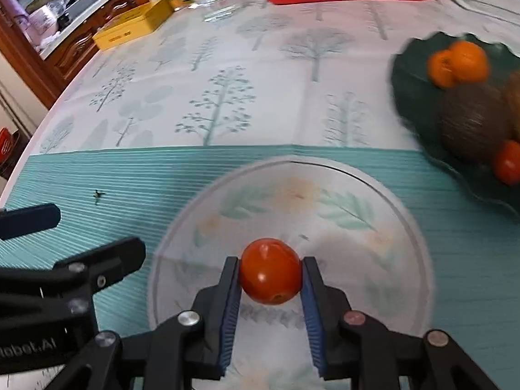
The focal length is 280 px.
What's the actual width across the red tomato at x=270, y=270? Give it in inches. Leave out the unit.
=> 1.0
